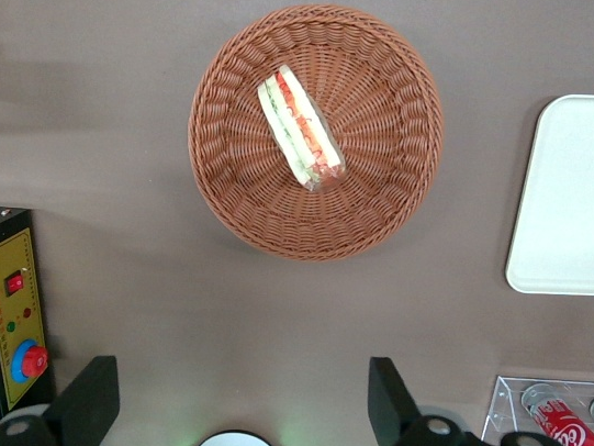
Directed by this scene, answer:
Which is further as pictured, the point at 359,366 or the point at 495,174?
the point at 359,366

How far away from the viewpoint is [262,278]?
0.609 metres

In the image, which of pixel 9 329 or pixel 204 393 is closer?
pixel 9 329

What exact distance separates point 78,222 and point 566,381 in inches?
29.97

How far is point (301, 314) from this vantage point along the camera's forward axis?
2.059 feet

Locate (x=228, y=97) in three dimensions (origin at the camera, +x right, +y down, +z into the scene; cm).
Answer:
(-8.3, -15.2, 51.1)

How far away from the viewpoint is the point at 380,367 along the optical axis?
13.5cm

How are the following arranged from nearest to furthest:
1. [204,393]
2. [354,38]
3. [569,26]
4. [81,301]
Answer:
[354,38], [569,26], [81,301], [204,393]

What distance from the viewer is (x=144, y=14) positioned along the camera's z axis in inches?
19.71

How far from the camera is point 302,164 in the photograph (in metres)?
0.433

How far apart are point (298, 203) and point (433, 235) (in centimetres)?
19.1

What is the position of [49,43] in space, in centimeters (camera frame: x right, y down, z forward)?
(-30.4, -22.1, 50.9)

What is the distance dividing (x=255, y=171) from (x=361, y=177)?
0.137 metres

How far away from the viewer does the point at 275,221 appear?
560 mm

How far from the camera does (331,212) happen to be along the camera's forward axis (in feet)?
1.857

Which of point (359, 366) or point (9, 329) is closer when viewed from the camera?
point (9, 329)

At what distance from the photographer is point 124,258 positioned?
1.966 feet

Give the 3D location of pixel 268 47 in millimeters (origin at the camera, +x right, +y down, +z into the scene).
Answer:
(-33, -200, 485)

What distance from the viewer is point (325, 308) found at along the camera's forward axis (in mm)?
624

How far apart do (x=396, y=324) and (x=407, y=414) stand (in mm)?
541

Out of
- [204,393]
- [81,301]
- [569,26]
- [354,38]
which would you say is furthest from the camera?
[204,393]

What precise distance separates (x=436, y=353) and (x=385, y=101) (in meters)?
0.380

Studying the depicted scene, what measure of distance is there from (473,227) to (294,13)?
0.359 metres
